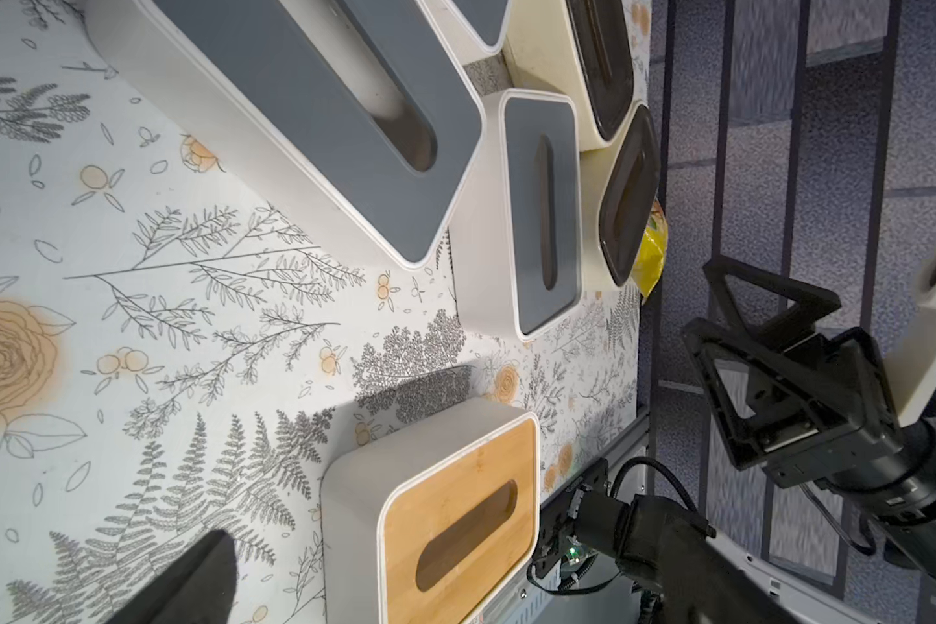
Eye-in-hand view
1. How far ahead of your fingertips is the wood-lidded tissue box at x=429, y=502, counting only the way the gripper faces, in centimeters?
Roughly 12.9 cm ahead of the tips.
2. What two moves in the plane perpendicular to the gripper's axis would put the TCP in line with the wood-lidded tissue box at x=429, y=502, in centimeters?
Shift 0.8 cm to the left and 14.3 cm down.
